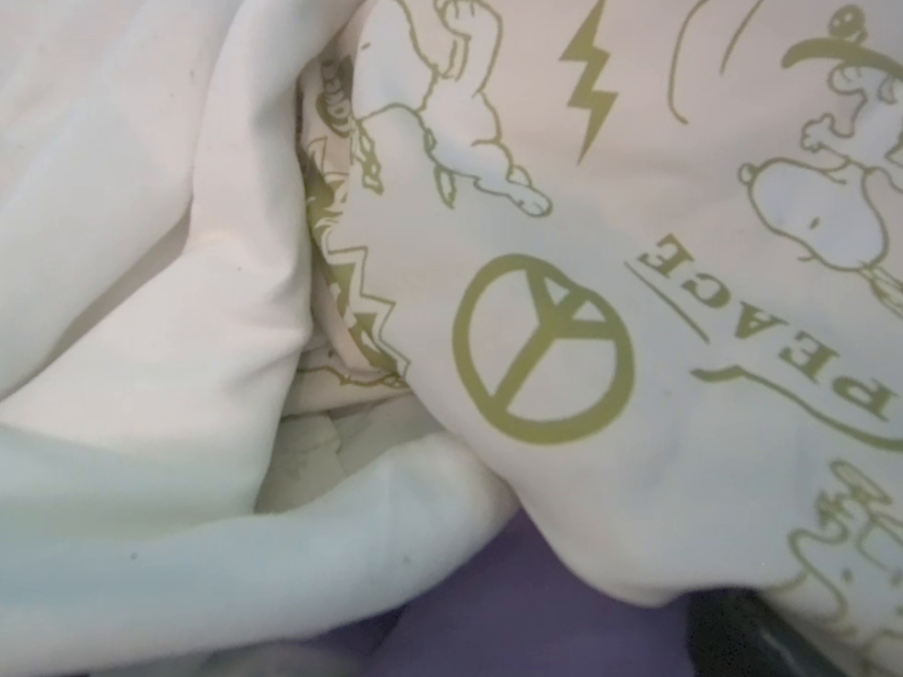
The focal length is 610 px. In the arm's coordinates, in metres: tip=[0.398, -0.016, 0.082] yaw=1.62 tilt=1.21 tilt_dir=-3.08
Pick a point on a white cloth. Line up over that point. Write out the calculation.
White cloth: at (125, 116)
Where the gripper would land: (376, 605)
Error right in the image: about -0.056 m
Error up in the image: about 0.089 m
Image right, in the arm's axes = (cos(yaw), sin(yaw)) = (cos(1.62), sin(1.62)) = (-0.049, 0.999)
Image up, in the arm's axes = (-sin(yaw), cos(yaw)) = (-0.999, -0.049)
Move = error right * image right + error up * image up = -0.056 * (-0.049, 0.999) + 0.089 * (-0.999, -0.049) = (-0.086, -0.060) m
Goal = tip + move = (0.398, -0.016) + (-0.086, -0.060) = (0.312, -0.076) m
Distance to move = sqrt((-0.086)^2 + (-0.060)^2) = 0.105 m
Lined up to begin with (within 0.02 m)? 0.105 >= 0.02, so no
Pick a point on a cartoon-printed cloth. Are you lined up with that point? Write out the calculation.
Cartoon-printed cloth: at (794, 212)
Where the gripper would land: (376, 605)
Error right in the image: about 0.085 m
Error up in the image: about 0.063 m
Image right, in the arm's axes = (cos(yaw), sin(yaw)) = (cos(1.62), sin(1.62)) = (-0.049, 0.999)
Image up, in the arm's axes = (-sin(yaw), cos(yaw)) = (-0.999, -0.049)
Move = error right * image right + error up * image up = 0.085 * (-0.049, 0.999) + 0.063 * (-0.999, -0.049) = (-0.067, 0.082) m
Goal = tip + move = (0.398, -0.016) + (-0.067, 0.082) = (0.331, 0.066) m
Distance to move = sqrt((-0.067)^2 + 0.082^2) = 0.106 m
Lined up (within 0.02 m)? 0.106 >= 0.02, so no
